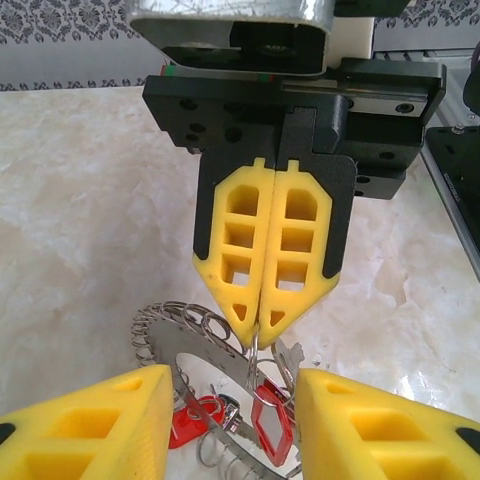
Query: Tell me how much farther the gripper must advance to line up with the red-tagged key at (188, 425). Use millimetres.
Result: Roughly 113 mm ahead of the tips.
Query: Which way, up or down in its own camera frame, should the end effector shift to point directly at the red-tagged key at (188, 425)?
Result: Camera frame says down.
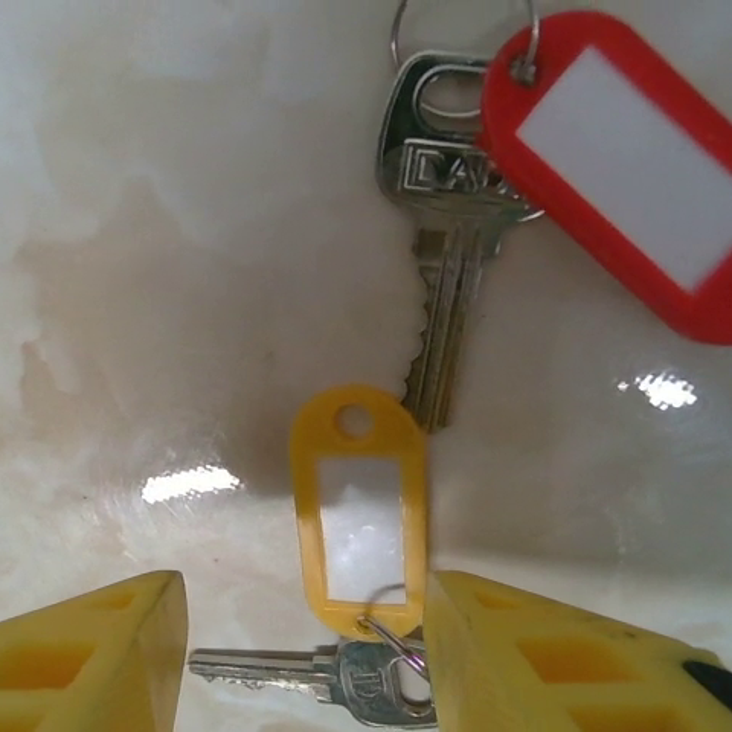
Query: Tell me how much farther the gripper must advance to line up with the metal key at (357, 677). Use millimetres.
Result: Roughly 10 mm ahead of the tips.
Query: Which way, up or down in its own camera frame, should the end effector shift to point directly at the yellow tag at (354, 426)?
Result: Camera frame says up.
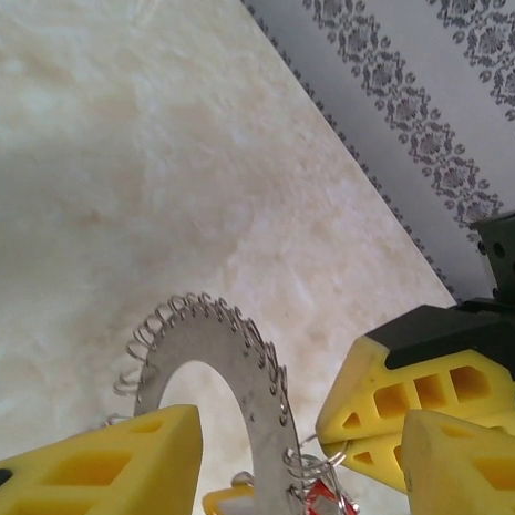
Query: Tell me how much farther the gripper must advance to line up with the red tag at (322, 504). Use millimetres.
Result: Roughly 28 mm ahead of the tips.
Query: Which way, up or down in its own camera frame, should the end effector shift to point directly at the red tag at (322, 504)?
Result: Camera frame says down.
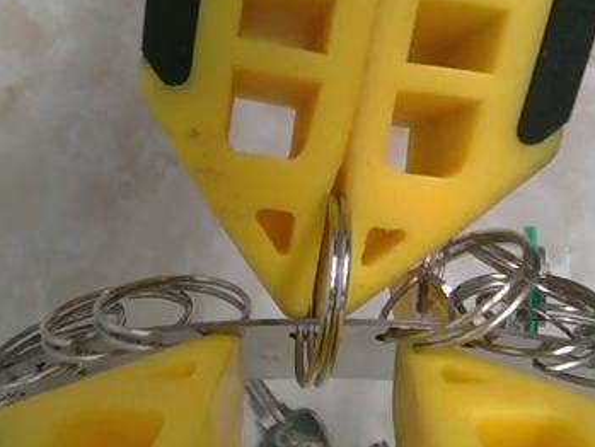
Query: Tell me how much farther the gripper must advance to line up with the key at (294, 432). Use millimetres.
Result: Roughly 94 mm ahead of the tips.
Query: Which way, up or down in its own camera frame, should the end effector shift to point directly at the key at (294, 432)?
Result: Camera frame says down.
